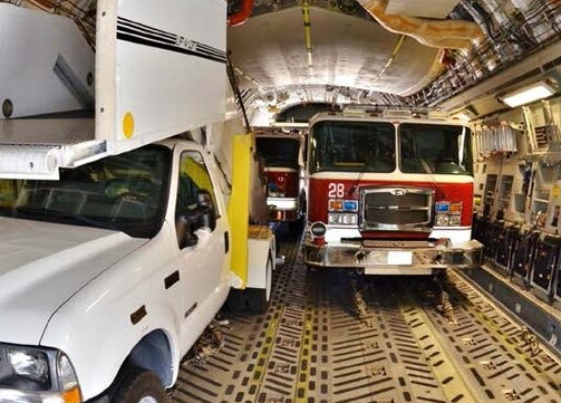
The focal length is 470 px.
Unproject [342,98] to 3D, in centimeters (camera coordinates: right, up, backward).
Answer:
(213, 361, -1652)

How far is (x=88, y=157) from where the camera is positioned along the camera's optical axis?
233 cm

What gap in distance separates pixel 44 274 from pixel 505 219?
7408 mm

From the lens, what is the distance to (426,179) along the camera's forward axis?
6.54 meters

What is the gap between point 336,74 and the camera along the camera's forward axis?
12.1 meters

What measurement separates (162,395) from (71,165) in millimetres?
1489

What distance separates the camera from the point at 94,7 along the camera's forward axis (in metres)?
5.91

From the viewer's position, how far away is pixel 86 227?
3005 millimetres

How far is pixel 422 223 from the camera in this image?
6562 mm

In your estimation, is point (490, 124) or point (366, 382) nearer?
point (366, 382)

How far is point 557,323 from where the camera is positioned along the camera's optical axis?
5.44 meters

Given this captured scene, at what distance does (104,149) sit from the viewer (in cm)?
241

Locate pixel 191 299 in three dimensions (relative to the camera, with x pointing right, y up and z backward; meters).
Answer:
(-0.68, -0.73, -3.55)

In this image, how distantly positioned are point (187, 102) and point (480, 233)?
6.57m

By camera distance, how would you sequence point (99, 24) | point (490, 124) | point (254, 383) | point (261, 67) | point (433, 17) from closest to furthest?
1. point (99, 24)
2. point (254, 383)
3. point (433, 17)
4. point (490, 124)
5. point (261, 67)

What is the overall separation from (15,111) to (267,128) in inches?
287

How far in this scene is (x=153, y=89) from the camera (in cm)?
295

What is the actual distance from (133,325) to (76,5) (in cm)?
472

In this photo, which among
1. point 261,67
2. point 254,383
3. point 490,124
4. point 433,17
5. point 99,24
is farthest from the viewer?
point 261,67

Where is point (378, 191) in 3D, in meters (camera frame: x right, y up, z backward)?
(1.27, 0.15, -6.40)

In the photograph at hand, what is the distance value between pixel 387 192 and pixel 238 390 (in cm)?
338

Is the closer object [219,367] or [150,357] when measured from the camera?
[150,357]
